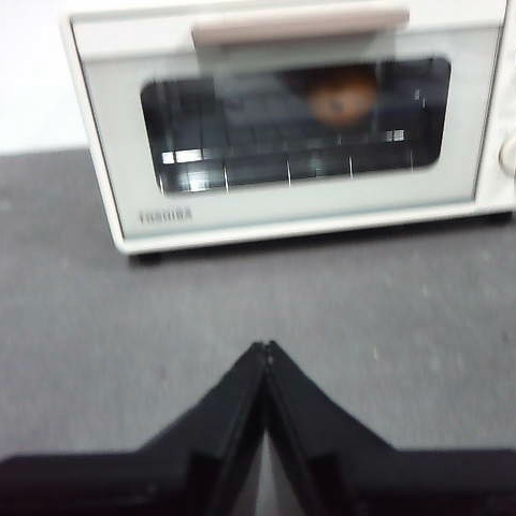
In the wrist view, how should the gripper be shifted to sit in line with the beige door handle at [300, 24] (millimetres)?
Along its own axes, the gripper should go toward the beige door handle at [300, 24] by 21 mm right and 101 mm up.
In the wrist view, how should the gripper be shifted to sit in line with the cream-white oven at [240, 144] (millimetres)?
Along its own axes, the gripper should go toward the cream-white oven at [240, 144] by 19 mm left and 23 mm up.
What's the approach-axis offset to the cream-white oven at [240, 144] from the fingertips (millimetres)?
For the fingertips to be even with the cream-white oven at [240, 144], the arm must advance 269 mm.
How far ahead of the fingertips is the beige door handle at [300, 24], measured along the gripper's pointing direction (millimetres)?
Depth-wise, along the approach, the beige door handle at [300, 24] lies in front of the fingers by 227 mm.
